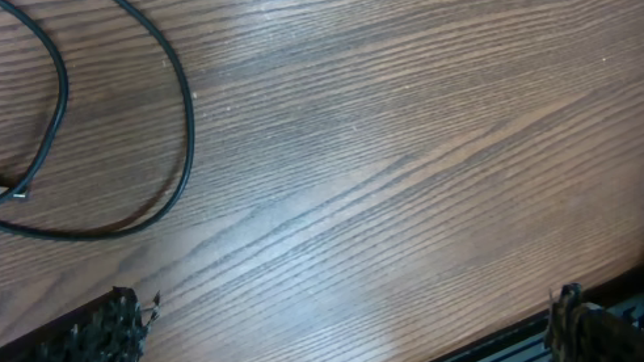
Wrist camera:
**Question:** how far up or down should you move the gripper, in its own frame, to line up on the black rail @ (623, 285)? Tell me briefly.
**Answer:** Move 0.213 m down.

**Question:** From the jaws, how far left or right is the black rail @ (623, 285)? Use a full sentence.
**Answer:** For the fingers to line up with the black rail @ (623, 285), the hand should shift 0.262 m right.

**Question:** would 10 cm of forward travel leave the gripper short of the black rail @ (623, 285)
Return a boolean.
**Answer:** true

